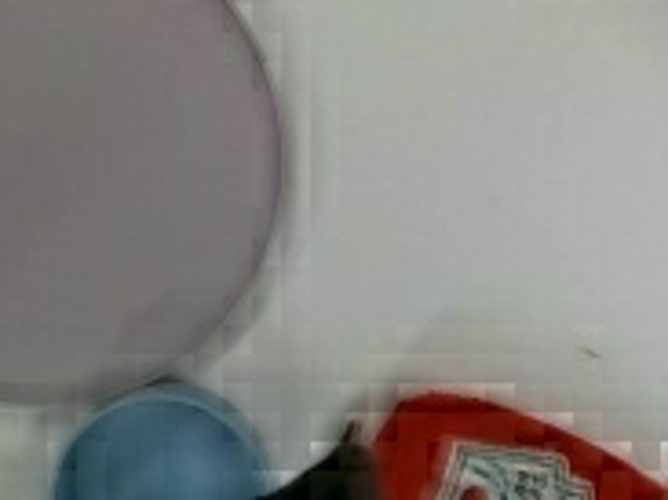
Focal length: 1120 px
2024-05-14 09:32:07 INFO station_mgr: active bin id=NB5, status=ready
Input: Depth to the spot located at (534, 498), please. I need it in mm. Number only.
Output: 547
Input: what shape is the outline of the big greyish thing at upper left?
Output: round, partly cut off
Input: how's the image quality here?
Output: blurry, with blocky compression artifacts
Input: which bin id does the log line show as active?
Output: NB5
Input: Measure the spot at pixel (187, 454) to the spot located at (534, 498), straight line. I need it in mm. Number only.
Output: 173
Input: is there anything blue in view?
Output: Yes, there's a rounded blue object at the bottom left.
